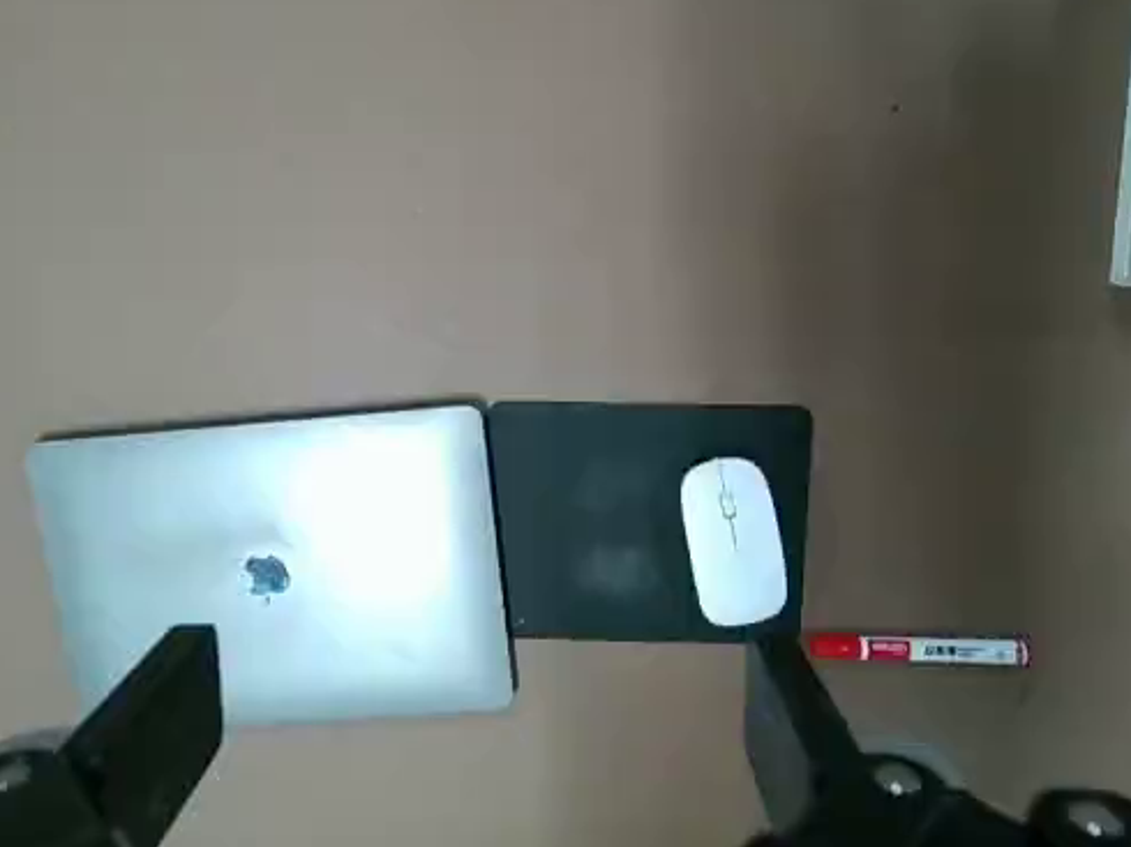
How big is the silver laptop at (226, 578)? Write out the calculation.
True span ≈ 30.5 cm
Edge pixels: (55, 594), (497, 555)
Span in pixels = √((497 - 55)² + (594 - 555)²) = 444 px
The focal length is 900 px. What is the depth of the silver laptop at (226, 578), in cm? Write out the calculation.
Distance from the camera = focal length × true span / span in pixels = 900 × 30.5 / 444 = 61.8 cm
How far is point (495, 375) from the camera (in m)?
0.58
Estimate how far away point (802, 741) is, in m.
0.11
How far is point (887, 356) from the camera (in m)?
0.57
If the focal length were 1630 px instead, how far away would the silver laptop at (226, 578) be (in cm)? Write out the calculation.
Distance from the camera = focal length × true span / span in pixels = 1630 × 30.5 / 444 = 112.0 cm
